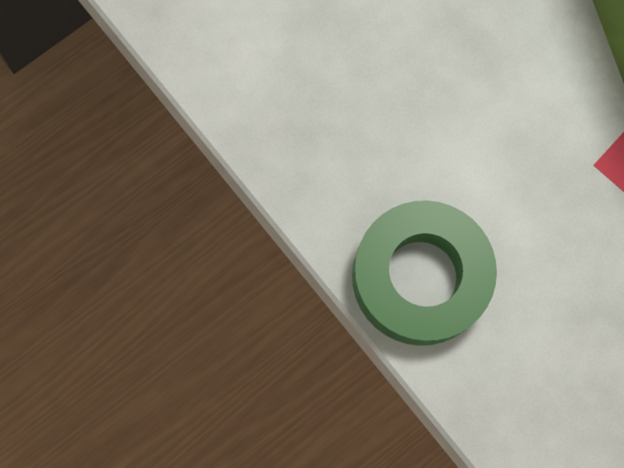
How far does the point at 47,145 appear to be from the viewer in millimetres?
1344

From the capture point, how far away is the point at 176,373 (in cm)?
129.5

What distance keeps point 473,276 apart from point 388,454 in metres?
0.82

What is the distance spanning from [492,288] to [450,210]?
38mm

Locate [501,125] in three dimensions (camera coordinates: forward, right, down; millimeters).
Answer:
(534, 87, -50)

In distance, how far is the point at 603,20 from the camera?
54.2 cm

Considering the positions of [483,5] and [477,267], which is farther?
[483,5]

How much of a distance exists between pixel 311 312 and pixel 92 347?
0.815ft

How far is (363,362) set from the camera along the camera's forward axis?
130.6 centimetres

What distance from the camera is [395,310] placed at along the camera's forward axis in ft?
1.62

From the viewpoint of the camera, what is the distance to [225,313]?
1.31 m

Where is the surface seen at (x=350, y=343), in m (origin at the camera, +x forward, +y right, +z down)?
(1.310, 0.044, 0.124)

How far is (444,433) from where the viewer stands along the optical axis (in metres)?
0.50

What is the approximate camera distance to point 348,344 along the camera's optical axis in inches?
51.56

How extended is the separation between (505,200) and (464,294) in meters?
0.06

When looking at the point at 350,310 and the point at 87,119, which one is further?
the point at 87,119

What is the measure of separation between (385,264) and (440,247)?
0.110ft

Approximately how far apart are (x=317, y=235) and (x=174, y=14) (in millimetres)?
123

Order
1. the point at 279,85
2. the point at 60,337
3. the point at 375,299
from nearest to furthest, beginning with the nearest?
the point at 375,299 < the point at 279,85 < the point at 60,337

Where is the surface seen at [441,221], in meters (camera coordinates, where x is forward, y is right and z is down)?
(0.504, 0.056, -0.005)

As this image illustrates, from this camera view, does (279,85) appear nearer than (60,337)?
Yes

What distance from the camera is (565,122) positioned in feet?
1.76

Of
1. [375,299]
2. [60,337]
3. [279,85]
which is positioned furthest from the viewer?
[60,337]
